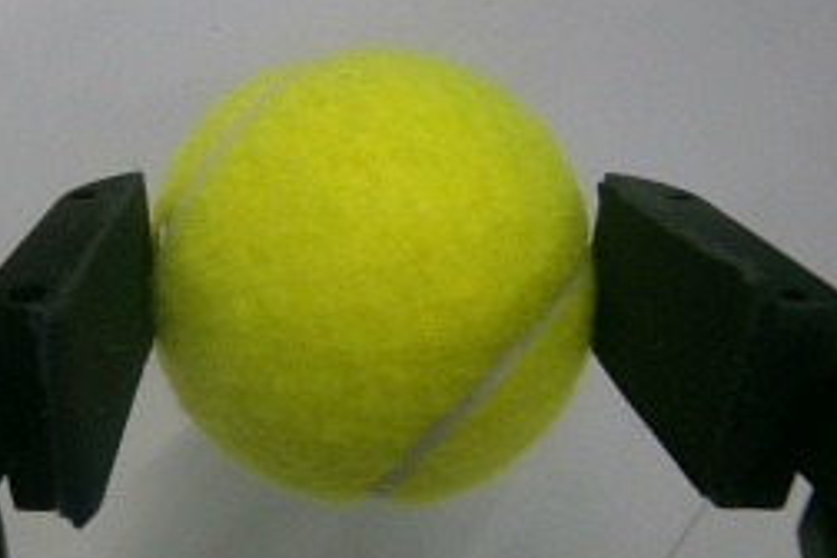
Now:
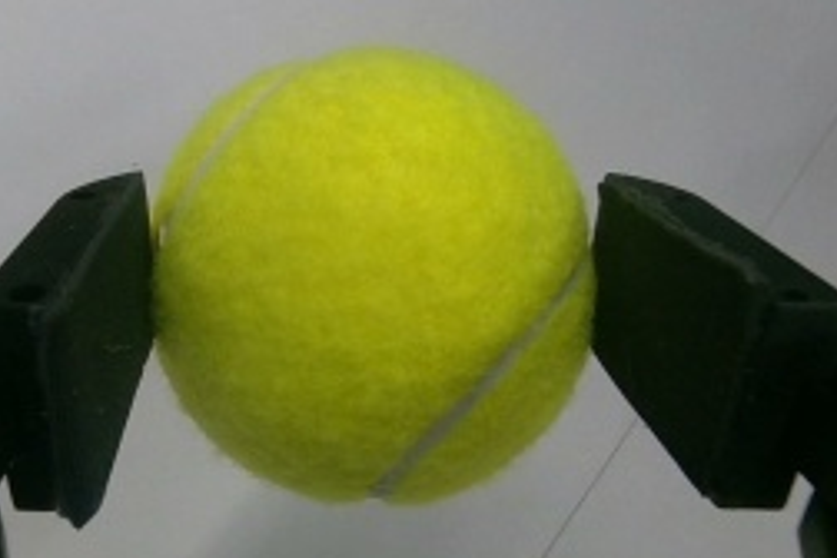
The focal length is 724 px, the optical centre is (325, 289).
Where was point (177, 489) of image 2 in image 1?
[178, 519]
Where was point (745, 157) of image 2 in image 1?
out of view
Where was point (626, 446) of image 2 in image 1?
hidden
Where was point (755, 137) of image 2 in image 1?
out of view
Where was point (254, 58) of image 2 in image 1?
out of view
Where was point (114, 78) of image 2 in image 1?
out of view
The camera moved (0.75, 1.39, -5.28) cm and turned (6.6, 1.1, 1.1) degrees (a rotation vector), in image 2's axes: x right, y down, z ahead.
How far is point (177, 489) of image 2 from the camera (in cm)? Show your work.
In image 1: (178, 519)
Lens distortion: small
Corrected for the turn = (178, 519) rotated by (-6.6, -1.1, -1.1) degrees = (162, 619)
Disparity in y = 619 - 489 = 130 px
Pixels from centre = 619 - 289 = 330 px
Depth = (focal length * move down - pixels from centre * move ahead) / disparity = (724 * 1.39 - 330 * (-5.28)) / 130 = (1006.36 - (-1742.4)) / 130 = 2748.76 / 130 = 21.1 cm
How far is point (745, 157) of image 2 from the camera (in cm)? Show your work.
In image 1: out of view, so can't triangulate
Estimated depth: about 30.2 cm
